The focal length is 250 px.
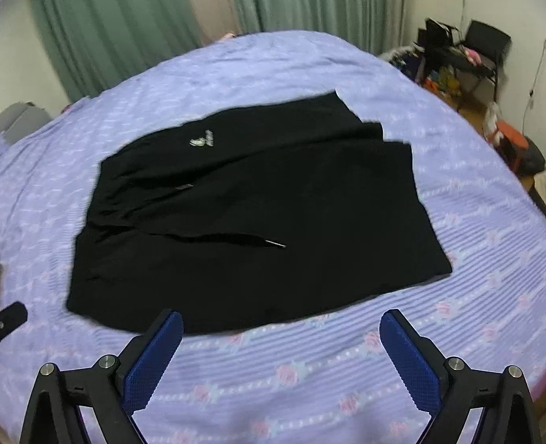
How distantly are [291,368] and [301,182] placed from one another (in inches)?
8.48

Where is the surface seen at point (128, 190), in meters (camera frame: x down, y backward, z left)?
(-0.055, -0.352, 0.237)

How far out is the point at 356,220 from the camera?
275 millimetres

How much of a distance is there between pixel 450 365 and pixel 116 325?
324 mm

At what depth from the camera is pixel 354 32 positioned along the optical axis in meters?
1.694

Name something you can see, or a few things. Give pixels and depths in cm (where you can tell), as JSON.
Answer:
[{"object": "lilac bedspread", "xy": [477, 283], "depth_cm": 21.0}, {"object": "grey headboard", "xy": [18, 123]}]

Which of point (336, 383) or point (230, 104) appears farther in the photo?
point (230, 104)

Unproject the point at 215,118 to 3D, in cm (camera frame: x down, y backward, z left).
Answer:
(-21.0, -45.8, 11.6)

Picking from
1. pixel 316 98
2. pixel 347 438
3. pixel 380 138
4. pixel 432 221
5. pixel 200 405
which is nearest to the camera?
pixel 347 438

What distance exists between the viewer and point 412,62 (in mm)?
1529

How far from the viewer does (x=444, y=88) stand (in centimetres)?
157.4

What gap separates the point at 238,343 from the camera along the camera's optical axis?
0.721ft

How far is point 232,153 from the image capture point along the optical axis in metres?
0.355

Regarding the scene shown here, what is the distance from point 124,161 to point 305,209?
0.362 m

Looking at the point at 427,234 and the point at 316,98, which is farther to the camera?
the point at 316,98

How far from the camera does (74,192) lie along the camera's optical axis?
1.413 ft

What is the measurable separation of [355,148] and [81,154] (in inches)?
27.58

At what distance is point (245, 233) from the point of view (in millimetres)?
278
